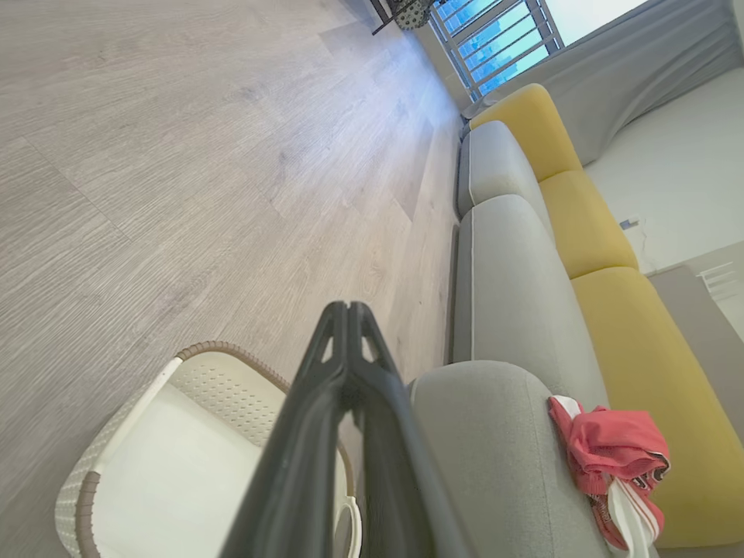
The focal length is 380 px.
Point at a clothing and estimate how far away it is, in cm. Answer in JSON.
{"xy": [608, 457], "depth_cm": 54.1}
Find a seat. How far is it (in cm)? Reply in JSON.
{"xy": [500, 457], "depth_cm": 56.3}
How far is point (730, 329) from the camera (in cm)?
152.7
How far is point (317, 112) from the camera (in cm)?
117.6
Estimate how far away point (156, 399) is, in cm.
43.1
